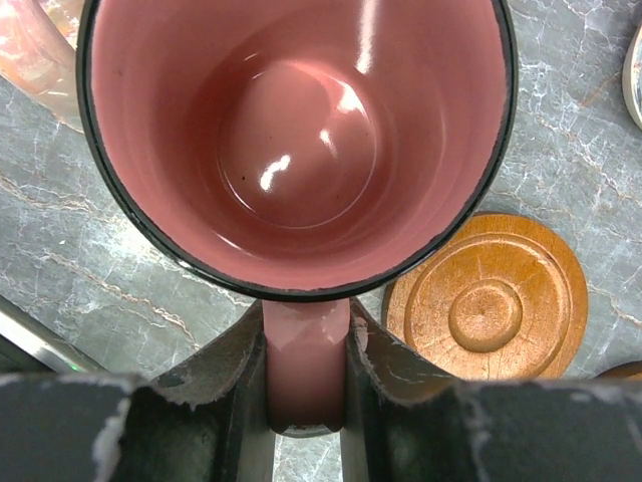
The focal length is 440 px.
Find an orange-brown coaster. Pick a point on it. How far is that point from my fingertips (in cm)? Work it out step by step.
Where the fingertips would meet: at (305, 296), depth: about 14.9 cm
Orange-brown coaster: at (490, 305), depth: about 22.8 cm
Forward = object depth - fingertip depth = 22.8 - 14.9 = 7.9 cm
Right of the fingertips: about 9.6 cm
Down from the fingertips: about 1.5 cm
Straight-line distance = sqrt(forward^2 + right^2 + down^2) = sqrt(7.9^2 + 9.6^2 + 1.5^2) = 12.5 cm
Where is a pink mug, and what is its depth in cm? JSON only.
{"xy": [297, 121], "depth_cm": 13.5}
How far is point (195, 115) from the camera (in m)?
0.118
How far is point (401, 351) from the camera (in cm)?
9.0
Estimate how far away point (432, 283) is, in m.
0.220
